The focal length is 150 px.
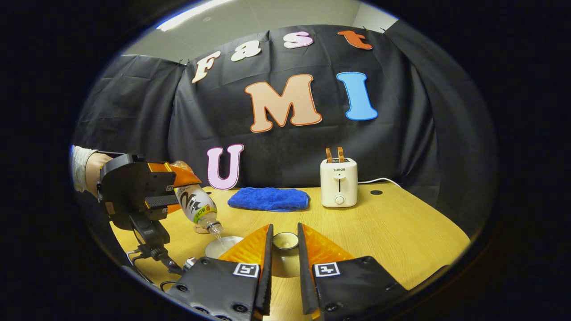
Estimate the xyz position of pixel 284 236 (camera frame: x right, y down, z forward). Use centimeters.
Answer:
(-0.3, 8.2, 12.6)

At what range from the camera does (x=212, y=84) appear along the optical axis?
0.800 metres

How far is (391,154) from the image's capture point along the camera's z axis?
1.803 feet

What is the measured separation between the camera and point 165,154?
94.1 cm

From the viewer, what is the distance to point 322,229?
32.8 centimetres

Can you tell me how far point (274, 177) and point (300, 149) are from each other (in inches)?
9.35

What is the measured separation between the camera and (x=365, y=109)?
56.0 centimetres

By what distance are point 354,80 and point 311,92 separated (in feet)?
0.821

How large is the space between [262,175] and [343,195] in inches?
20.14

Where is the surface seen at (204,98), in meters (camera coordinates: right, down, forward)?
(-0.623, -0.571, 0.836)

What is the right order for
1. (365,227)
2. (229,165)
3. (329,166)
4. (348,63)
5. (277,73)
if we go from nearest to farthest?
(365,227) → (329,166) → (348,63) → (277,73) → (229,165)

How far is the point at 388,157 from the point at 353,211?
0.384m

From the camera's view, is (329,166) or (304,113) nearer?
(329,166)

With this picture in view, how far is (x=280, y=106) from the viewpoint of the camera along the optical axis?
0.691m

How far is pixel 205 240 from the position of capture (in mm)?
282

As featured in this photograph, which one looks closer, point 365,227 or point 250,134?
point 365,227

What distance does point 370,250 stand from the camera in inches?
7.97

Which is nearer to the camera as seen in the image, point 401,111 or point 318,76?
point 401,111

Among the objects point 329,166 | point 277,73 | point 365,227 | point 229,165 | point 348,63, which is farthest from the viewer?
point 229,165

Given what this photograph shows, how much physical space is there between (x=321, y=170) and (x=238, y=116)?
2.031ft

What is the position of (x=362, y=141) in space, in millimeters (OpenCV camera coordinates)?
(362, -129, 599)

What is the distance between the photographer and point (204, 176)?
0.922 m

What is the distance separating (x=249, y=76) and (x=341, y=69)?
0.556 m
